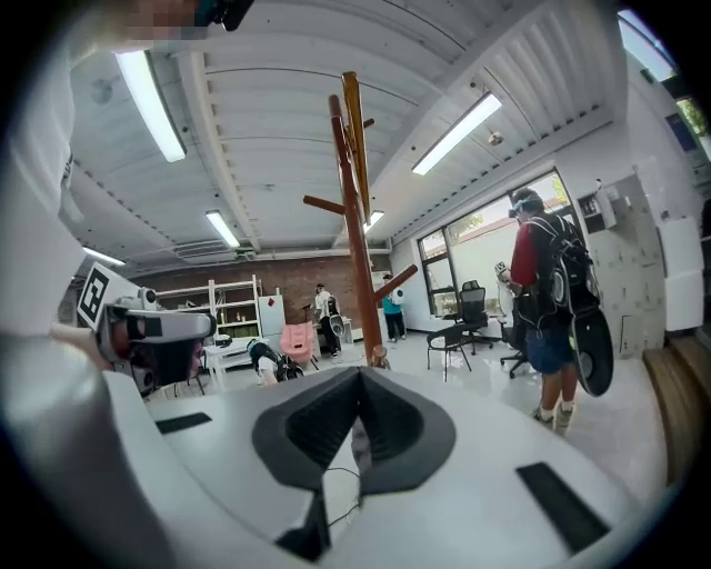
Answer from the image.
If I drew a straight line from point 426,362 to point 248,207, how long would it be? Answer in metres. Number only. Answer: 3.79
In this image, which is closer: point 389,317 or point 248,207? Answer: point 248,207
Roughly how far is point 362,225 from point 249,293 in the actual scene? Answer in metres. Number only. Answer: 4.33
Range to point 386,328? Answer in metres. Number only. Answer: 4.16
